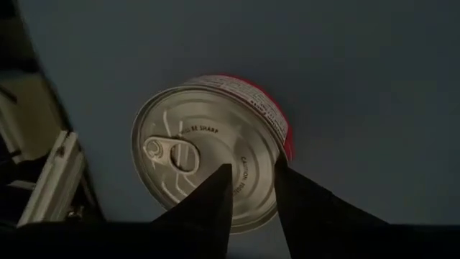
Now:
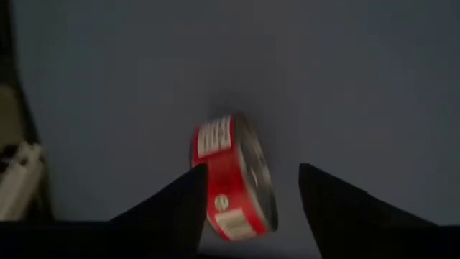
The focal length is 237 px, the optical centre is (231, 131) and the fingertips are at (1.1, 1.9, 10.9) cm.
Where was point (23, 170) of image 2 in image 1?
[62, 161]
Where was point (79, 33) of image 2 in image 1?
out of view
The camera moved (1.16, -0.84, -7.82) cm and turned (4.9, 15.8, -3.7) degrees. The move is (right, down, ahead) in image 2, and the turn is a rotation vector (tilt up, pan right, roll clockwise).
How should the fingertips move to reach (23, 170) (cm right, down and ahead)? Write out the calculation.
In image 1: (62, 161)
Lens distortion: small
Without the rotation = (62, 161) rotated by (-4.9, -15.8, 3.7) degrees = (-72, 177)
Parallax in x = -72 - 23 = -95 px
Pixels from centre = -72 - 231 = -303 px
Depth = (focal length * move right - pixels from centre * move ahead) / parallax = (237 * 1.16 - (-303) * (-7.82)) / (-95) = (274.92 - 2369.46) / (-95) = -2094.54 / (-95) = 22.0 cm
Right of the camera: about -19.6 cm
Down from the camera: about 3.8 cm
From the fingertips = (right, down, depth) - fingertips = (-19.6, 3.8, 22.0) - (1.1, 1.9, 10.9) = (-20.7, 1.9, 11.1) cm
Is that point where the fingertips would close? no
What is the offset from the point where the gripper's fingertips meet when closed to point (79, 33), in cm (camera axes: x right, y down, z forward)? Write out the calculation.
In image 1: out of view, so can't triangulate
Estimated depth: about 18.6 cm
Right of the camera: about -12.1 cm
Down from the camera: about -7.8 cm
From the fingertips = (right, down, depth) - fingertips = (-12.1, -7.8, 18.6) - (1.1, 1.9, 10.9) = (-13.2, -9.7, 7.7) cm
Is that point where the fingertips would close? no
